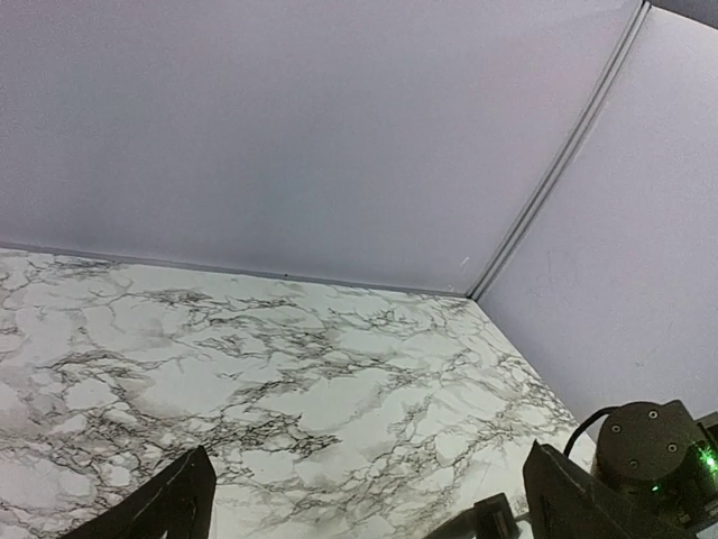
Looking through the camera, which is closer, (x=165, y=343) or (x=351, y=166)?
(x=165, y=343)

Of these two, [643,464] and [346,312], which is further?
[346,312]

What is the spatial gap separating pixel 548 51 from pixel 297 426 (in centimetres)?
81.2

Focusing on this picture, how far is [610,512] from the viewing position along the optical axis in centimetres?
5.4

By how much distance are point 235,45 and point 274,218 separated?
0.947 ft

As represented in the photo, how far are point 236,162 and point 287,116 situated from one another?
10.3 cm

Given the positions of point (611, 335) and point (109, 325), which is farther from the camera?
point (611, 335)

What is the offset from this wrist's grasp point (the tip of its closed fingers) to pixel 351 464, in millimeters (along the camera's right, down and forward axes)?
(-17, 164, 310)

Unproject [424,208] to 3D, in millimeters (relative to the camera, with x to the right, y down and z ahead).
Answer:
(119, -139, 754)

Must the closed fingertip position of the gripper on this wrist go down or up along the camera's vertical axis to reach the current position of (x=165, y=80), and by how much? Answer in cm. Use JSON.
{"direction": "up", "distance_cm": 31.2}

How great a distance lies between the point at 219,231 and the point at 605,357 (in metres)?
0.818

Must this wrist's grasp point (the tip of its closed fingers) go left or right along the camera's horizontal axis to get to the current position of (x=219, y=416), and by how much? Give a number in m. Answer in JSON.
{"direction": "left", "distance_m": 0.162}

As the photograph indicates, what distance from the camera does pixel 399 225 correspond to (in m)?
0.753

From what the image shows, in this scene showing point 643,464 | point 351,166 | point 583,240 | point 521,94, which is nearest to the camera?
point 643,464

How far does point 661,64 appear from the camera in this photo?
1.994 feet

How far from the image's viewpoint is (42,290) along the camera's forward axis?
1.216 feet

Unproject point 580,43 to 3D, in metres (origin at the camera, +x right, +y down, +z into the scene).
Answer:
(0.478, -0.519, 0.639)

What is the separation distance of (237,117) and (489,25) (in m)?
0.462

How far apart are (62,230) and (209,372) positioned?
0.329 m

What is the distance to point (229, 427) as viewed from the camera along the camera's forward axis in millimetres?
373

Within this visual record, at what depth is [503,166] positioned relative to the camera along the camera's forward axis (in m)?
0.777

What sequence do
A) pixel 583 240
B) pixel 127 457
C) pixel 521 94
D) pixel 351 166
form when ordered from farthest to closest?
pixel 583 240, pixel 521 94, pixel 351 166, pixel 127 457

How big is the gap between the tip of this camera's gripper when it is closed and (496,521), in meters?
0.180

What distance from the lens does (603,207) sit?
29.53 inches

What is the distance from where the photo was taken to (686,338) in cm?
56.6

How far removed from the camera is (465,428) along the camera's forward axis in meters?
0.537

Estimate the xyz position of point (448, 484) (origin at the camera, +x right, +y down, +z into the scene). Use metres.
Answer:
(0.106, 0.267, 0.431)
